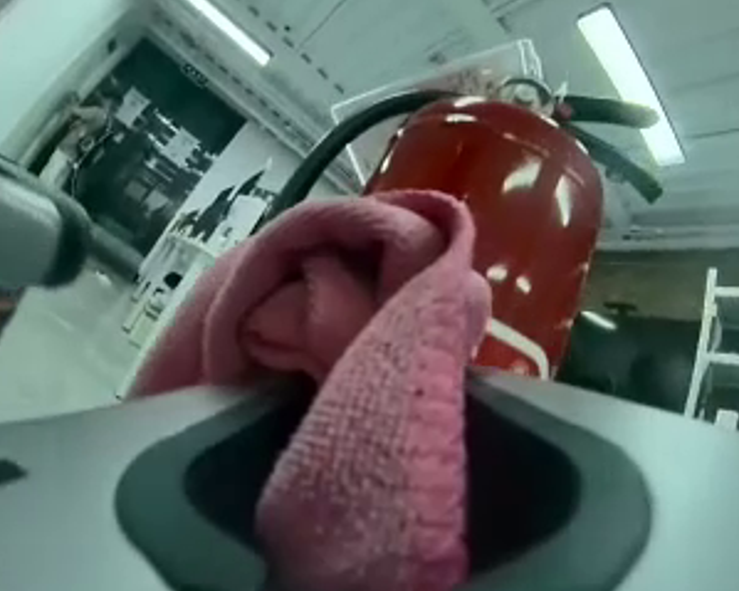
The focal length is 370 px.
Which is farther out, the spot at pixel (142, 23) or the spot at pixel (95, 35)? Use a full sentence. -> Of the two, the spot at pixel (142, 23) and the spot at pixel (95, 35), the farther is the spot at pixel (142, 23).
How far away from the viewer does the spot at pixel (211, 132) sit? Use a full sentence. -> Along the camera's viewing axis, the spot at pixel (211, 132) is 4.79 m out.
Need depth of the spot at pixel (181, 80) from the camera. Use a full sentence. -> The distance between the lens and the spot at pixel (181, 80) is 4.43 m.
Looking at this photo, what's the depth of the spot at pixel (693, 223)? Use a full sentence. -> The estimated depth of the spot at pixel (693, 223) from the camera is 2.78 m.
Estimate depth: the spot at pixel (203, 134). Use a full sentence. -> The spot at pixel (203, 134) is at a depth of 4.75 m.
